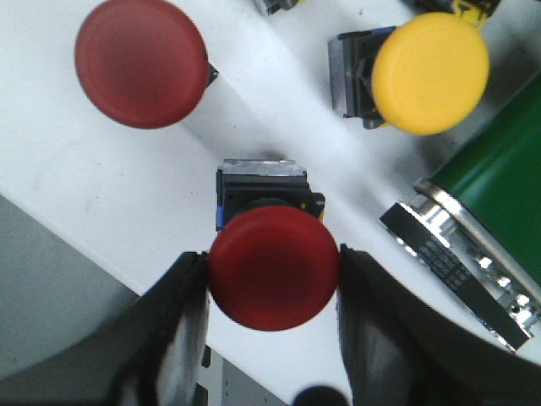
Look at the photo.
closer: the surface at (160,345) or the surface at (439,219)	surface at (160,345)
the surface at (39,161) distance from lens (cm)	19.9
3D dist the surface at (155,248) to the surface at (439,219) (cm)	14.0
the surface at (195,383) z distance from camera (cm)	11.0
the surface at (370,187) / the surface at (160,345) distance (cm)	16.9
